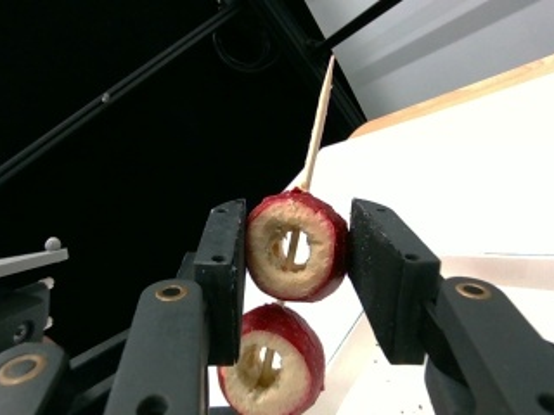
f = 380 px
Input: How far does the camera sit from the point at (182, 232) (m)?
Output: 1.28
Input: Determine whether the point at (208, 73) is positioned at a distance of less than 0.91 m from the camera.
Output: no
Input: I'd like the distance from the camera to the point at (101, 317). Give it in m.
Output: 1.15
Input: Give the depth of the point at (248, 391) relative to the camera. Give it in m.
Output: 0.10
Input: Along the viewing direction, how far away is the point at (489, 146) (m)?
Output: 0.32
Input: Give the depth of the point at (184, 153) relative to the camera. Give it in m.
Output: 1.30
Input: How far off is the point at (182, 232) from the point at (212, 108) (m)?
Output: 0.46
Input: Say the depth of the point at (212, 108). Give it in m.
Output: 1.35
